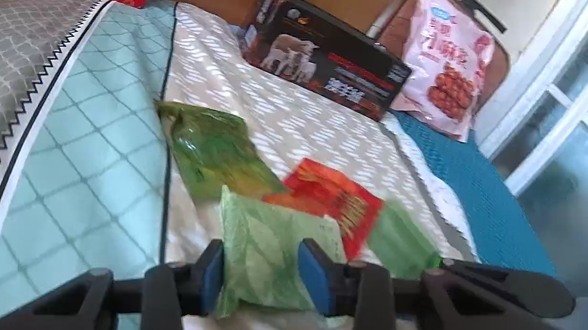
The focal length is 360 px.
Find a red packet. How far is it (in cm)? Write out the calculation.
Pixel: (331, 205)
Edge pixels: (288, 175), (370, 233)
Size in pixels = √((370 − 288)² + (233 − 175)²) = 100 px
True size ≈ 6.8 cm
Depth = focal length × true size ÷ size in pixels = 360 × 6.8 ÷ 100 = 24.5 cm
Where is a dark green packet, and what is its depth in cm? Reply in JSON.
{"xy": [212, 148], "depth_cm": 21.2}
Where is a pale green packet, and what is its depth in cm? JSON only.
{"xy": [274, 258], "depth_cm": 14.7}
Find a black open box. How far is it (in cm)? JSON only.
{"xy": [327, 63], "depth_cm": 38.8}
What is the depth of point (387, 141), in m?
0.394
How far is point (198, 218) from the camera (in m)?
0.168
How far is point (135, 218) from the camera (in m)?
0.156
